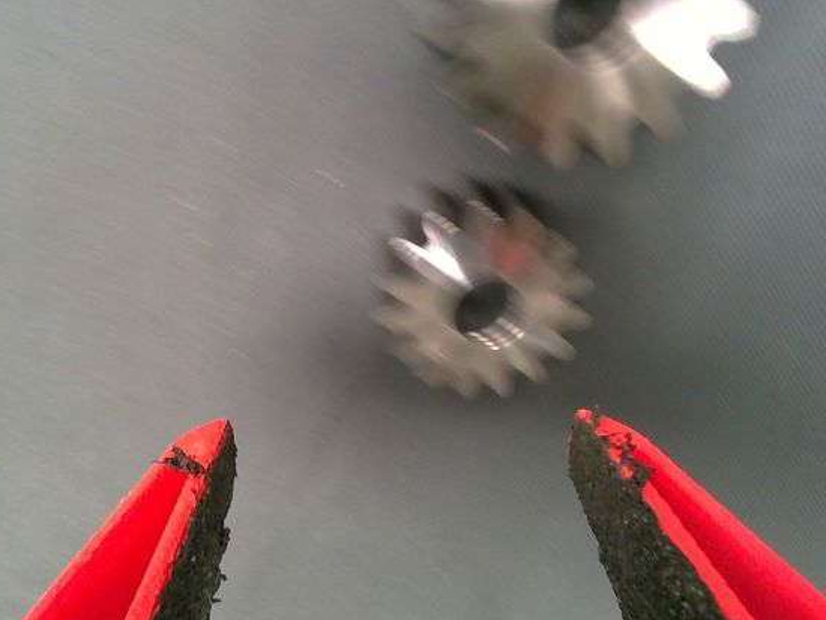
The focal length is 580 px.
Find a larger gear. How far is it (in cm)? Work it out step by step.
Pixel: (577, 35)
Opposite edges: (437, 46), (712, 46)
Size in the image = 712 - 437 = 275 px
True size: about 4.2 cm
Depth = focal length * true size / size in the image = 580 * 4.2 / 275 = 8.9 cm
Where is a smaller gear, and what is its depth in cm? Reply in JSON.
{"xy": [484, 290], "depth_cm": 11.7}
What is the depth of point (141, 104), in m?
0.120
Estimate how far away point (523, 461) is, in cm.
15.7
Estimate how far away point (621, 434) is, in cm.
8.2
